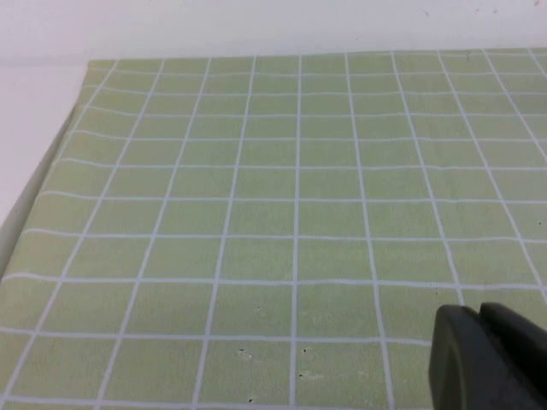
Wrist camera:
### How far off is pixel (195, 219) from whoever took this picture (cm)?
37.3 centimeters.

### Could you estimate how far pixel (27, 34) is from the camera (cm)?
56.5 centimeters.

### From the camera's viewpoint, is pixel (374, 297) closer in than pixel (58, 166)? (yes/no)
Yes.

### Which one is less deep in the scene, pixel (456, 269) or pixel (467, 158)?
Pixel (456, 269).

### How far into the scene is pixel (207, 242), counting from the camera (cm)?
35.4 centimeters.

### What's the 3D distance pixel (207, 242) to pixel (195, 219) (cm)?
2.7 centimeters.

